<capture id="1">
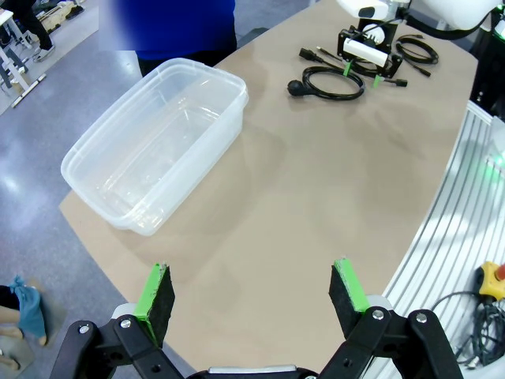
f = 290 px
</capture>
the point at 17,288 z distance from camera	44.7 in.
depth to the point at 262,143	21.9 in.
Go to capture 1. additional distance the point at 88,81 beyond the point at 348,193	64.0 in.
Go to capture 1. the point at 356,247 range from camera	17.7 in.
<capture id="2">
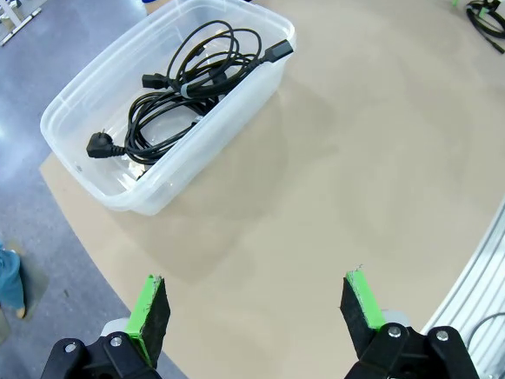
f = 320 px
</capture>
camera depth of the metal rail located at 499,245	20.1 in.
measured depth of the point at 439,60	19.5 in.
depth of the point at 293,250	15.4 in.
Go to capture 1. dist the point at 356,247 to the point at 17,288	65.8 in.
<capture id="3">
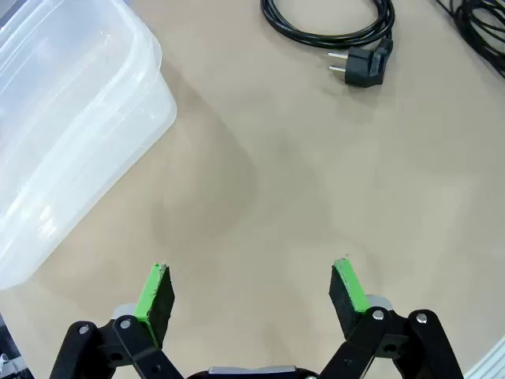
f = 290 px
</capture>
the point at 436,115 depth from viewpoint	9.2 in.
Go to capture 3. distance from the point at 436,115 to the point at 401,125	1.8 in.
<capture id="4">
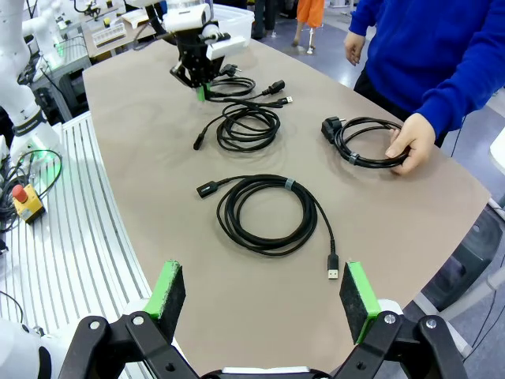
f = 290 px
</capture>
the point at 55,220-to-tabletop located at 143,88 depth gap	4.0 in.
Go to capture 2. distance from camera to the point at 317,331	13.9 in.
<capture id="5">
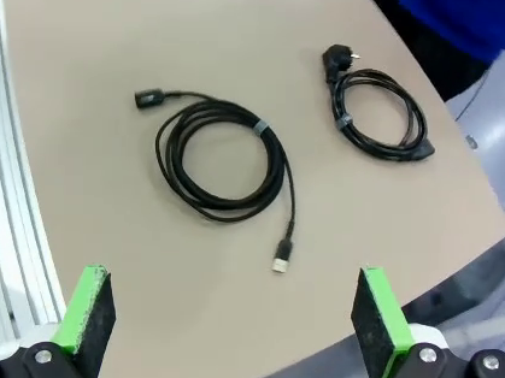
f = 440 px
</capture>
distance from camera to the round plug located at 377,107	23.5 in.
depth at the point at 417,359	3.7 in.
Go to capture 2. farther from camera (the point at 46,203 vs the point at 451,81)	The point at 46,203.
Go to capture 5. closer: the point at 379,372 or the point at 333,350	The point at 379,372.
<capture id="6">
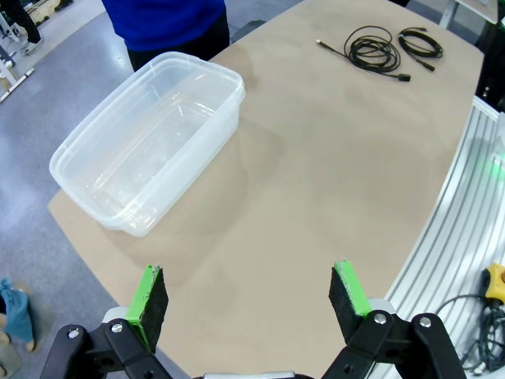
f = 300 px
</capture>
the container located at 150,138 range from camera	22.1 in.
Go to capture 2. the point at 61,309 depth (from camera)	48.4 in.
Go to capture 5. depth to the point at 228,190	18.6 in.
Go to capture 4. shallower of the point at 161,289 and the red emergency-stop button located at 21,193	The point at 161,289.
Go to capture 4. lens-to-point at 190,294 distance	14.0 in.
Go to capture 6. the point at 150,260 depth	17.9 in.
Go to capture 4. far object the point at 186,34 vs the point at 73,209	The point at 73,209.
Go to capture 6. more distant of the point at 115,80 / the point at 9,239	The point at 115,80.
